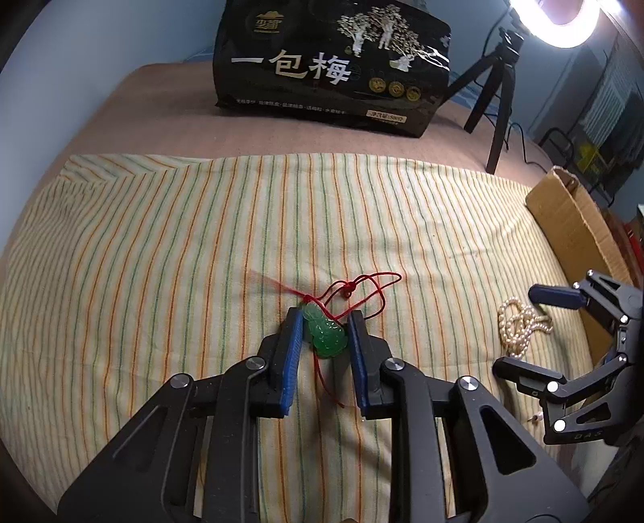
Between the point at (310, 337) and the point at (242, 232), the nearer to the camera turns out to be the point at (310, 337).
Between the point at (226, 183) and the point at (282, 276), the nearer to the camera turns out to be the point at (282, 276).
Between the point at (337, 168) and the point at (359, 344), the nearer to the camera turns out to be the point at (359, 344).
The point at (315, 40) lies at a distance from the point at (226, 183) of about 16.0 cm.
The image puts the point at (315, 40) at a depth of 16.6 cm.
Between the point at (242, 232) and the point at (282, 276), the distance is 3.7 cm.
